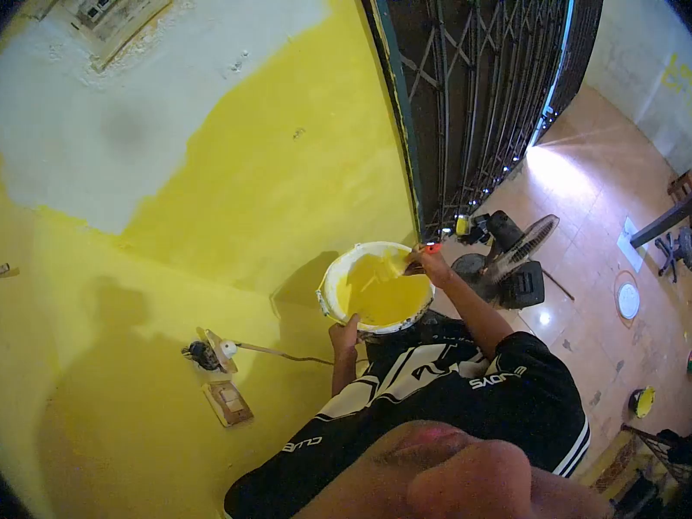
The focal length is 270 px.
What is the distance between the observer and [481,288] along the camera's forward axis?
1.610 metres

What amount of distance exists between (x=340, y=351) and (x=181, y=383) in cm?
32.3

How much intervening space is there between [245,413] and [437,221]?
4.603 ft

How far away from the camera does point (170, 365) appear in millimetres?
321

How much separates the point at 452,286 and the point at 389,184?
1.421 ft

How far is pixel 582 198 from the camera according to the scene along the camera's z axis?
154.7 centimetres

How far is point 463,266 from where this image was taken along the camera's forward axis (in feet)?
5.491

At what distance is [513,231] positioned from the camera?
84.1 cm

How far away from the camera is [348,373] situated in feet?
1.742

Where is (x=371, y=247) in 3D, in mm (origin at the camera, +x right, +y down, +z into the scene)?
(74, -34, 766)

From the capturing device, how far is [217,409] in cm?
32.5

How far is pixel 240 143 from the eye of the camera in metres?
0.414

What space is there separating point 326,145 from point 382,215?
1.611ft

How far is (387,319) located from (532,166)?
2.032 metres

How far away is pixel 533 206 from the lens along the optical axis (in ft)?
5.549

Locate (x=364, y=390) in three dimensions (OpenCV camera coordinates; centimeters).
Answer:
(2.7, 19.5, 36.0)

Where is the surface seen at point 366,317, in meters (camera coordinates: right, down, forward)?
(0.064, 0.184, 0.831)
